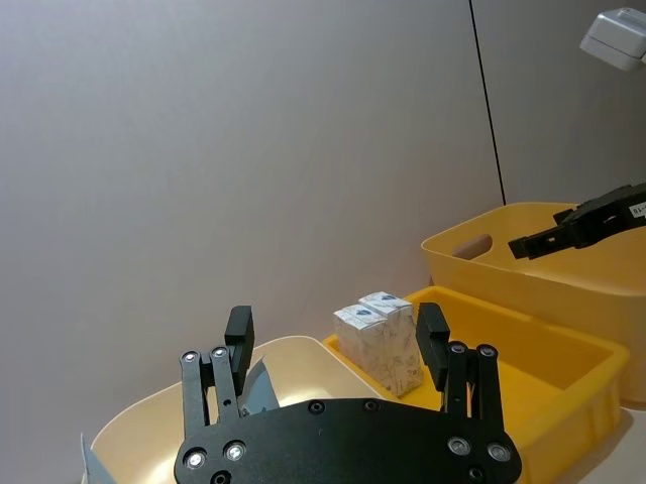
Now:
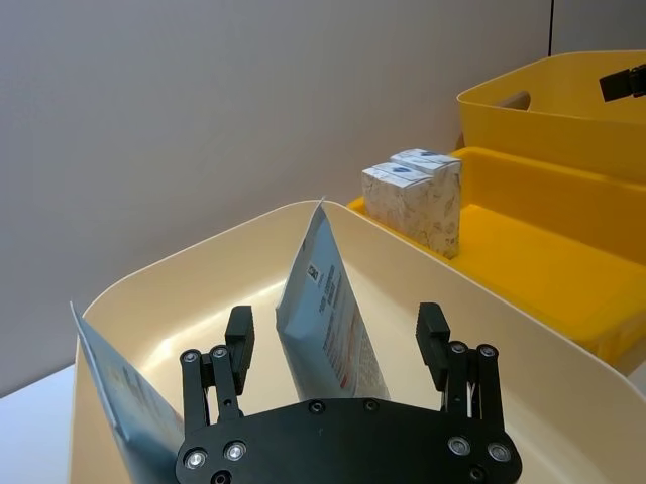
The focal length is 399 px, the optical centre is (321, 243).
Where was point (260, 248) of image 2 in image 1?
hidden
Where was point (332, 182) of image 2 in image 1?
[317, 317]
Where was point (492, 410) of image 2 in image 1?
on the gripper
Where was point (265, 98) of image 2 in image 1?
[259, 254]
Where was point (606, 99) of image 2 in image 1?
[517, 257]
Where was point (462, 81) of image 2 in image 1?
[427, 229]
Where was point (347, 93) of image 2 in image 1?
[327, 246]
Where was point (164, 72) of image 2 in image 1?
[180, 240]
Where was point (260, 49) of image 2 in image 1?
[255, 220]
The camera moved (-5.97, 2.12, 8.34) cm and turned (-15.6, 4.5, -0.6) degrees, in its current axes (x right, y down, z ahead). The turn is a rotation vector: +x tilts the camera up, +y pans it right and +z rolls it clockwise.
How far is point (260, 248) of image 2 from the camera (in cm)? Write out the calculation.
Same point in image 1: hidden, so can't triangulate
Depth by eye ≈ 40.5 cm
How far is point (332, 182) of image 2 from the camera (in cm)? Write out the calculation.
Same point in image 1: (317, 317)
Lens distortion: small
With the camera's turn undone = (317, 317) rotated by (15.6, -4.5, 0.6) degrees = (285, 207)
Shift in x = 285 - 332 = -47 px
Pixels from centre = 285 - 321 = -36 px
Depth = (focal length * move right - pixels from centre * move ahead) / shift = (399 * (-5.97) - (-36) * 8.34) / (-47) = (-2382.03 - (-300.24)) / (-47) = -2081.79 / (-47) = 44.3 cm
